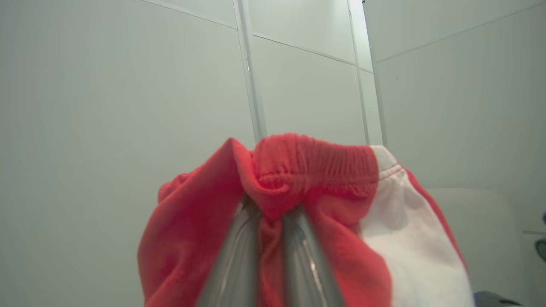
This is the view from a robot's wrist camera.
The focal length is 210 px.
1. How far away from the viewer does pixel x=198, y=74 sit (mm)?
Roughly 691 millimeters
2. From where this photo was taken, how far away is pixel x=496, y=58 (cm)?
Roughly 87.3 centimeters
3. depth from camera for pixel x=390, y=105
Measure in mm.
Roughly 1073 millimeters
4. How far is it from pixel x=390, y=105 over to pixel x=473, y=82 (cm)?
Roughly 37.1 centimeters
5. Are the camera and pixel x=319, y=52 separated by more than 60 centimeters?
Yep
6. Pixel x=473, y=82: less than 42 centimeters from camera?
Nope
